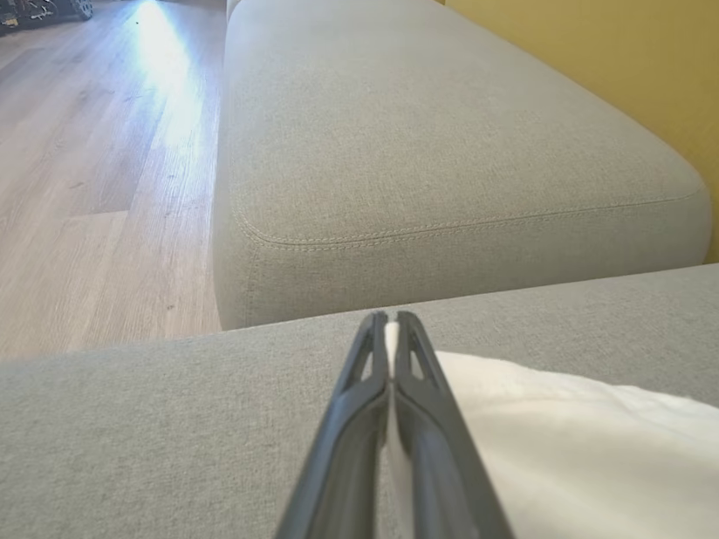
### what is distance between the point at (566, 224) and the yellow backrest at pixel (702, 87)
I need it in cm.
They're about 29.8 centimetres apart.

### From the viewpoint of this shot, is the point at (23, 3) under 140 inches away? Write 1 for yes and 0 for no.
1

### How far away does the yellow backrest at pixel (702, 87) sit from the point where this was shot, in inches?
The yellow backrest at pixel (702, 87) sits about 19.5 inches away.

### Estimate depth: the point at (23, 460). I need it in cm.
Maybe 19.7 centimetres.

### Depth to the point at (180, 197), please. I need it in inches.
Close to 41.8 inches.

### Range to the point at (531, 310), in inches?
10.5 inches from the camera.

